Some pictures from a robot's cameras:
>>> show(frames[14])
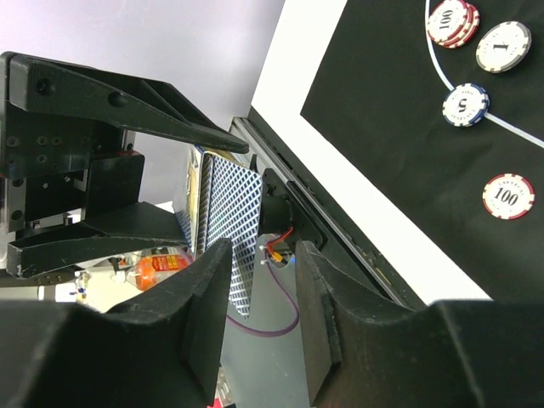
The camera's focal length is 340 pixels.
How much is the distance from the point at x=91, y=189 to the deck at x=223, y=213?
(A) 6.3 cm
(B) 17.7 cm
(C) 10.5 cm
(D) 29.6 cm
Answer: (C) 10.5 cm
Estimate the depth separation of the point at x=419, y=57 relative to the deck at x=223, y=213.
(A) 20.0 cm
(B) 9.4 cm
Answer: (A) 20.0 cm
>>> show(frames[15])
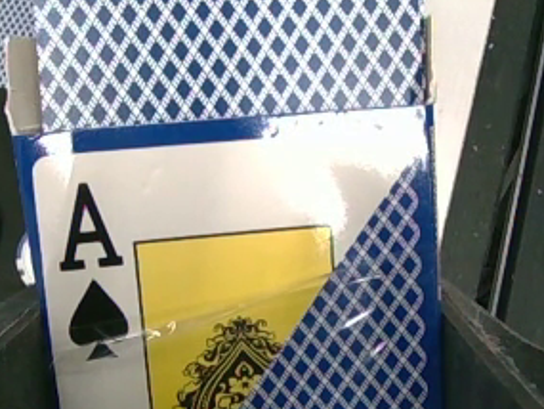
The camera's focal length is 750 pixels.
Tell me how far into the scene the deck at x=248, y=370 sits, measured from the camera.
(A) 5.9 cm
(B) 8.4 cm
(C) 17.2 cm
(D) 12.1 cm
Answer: (D) 12.1 cm
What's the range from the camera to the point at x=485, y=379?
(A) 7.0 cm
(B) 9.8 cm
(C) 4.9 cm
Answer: (B) 9.8 cm
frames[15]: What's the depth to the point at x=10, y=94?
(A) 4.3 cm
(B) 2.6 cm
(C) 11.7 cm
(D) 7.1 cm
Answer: (C) 11.7 cm
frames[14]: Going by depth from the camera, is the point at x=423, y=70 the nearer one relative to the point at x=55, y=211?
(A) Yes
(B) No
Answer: (B) No
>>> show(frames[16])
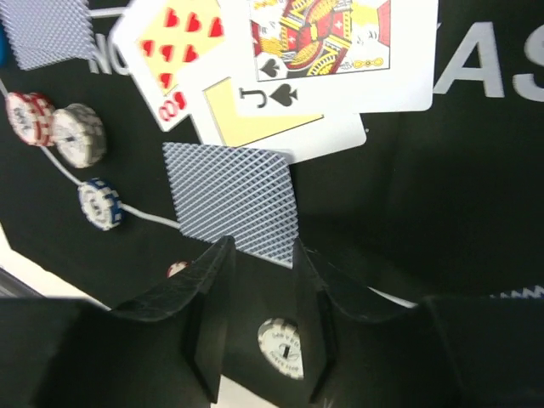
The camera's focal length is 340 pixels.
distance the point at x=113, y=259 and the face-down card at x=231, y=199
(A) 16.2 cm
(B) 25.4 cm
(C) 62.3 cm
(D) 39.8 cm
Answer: (A) 16.2 cm
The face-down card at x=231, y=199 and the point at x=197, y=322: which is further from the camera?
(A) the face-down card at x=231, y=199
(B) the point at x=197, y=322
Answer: (A) the face-down card at x=231, y=199
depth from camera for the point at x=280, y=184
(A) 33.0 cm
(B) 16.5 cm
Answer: (B) 16.5 cm
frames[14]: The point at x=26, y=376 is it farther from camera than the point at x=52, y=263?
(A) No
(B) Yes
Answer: (A) No
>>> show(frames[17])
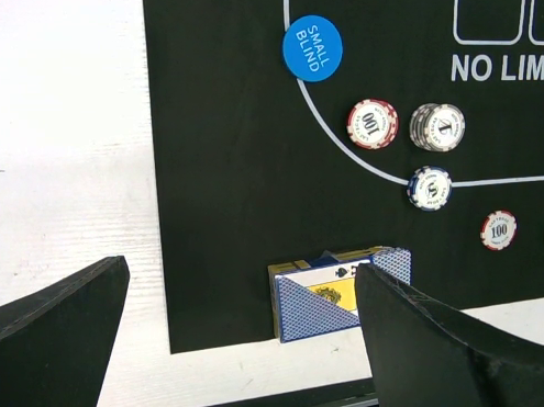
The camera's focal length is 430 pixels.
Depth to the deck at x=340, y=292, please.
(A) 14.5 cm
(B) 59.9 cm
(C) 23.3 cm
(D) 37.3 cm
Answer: (D) 37.3 cm
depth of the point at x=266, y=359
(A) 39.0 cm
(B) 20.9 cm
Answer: (A) 39.0 cm
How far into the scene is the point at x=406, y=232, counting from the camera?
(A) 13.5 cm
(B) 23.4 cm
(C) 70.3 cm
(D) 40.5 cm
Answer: (D) 40.5 cm
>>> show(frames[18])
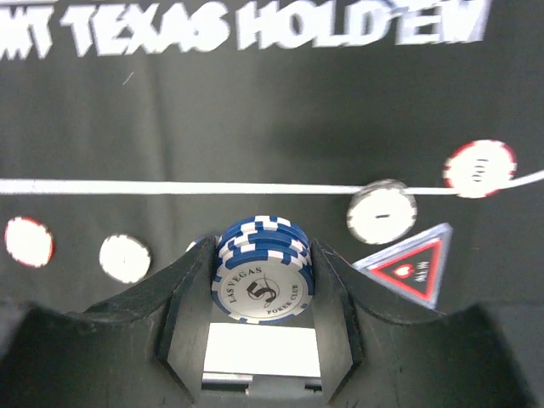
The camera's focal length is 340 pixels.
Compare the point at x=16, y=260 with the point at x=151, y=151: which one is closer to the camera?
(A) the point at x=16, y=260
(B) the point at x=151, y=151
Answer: (B) the point at x=151, y=151
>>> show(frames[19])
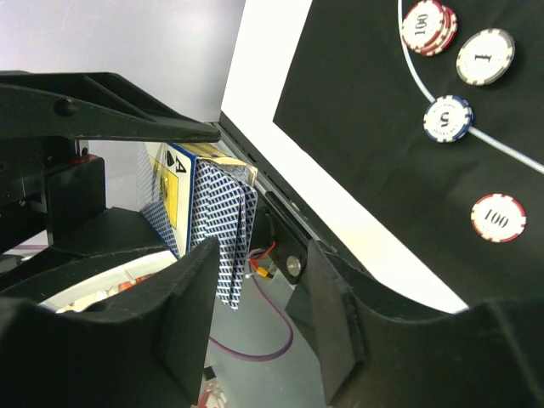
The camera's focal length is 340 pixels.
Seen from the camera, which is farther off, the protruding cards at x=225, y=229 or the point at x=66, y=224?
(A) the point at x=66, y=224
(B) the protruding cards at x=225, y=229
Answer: (A) the point at x=66, y=224
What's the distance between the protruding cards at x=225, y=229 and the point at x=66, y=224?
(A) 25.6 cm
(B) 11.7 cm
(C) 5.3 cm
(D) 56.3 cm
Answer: (B) 11.7 cm
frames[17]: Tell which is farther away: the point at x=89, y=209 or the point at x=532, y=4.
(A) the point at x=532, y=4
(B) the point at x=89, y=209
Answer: (A) the point at x=532, y=4
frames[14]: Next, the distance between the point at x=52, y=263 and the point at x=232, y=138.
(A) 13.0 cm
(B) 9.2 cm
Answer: (A) 13.0 cm
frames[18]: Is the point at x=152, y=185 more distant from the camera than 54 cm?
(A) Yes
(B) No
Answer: (B) No
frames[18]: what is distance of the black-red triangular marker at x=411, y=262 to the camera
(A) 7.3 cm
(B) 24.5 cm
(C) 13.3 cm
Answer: (B) 24.5 cm
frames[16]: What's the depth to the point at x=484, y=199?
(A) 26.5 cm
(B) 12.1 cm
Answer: (B) 12.1 cm
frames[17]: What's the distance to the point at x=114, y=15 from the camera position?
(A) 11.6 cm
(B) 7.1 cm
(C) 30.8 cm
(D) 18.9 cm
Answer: (C) 30.8 cm
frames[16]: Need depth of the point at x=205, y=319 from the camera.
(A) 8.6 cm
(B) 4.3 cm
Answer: (A) 8.6 cm
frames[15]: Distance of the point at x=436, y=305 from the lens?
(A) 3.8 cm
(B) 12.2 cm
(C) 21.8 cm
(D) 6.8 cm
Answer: (B) 12.2 cm
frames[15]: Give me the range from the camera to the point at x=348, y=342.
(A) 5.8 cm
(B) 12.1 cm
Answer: (B) 12.1 cm
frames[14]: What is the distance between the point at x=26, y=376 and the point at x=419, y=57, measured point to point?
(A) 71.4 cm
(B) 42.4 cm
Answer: (B) 42.4 cm
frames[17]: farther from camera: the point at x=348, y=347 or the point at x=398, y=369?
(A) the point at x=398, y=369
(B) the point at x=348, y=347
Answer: (B) the point at x=348, y=347
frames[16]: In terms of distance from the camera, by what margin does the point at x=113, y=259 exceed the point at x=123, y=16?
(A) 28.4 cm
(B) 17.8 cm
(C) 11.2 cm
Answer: (C) 11.2 cm
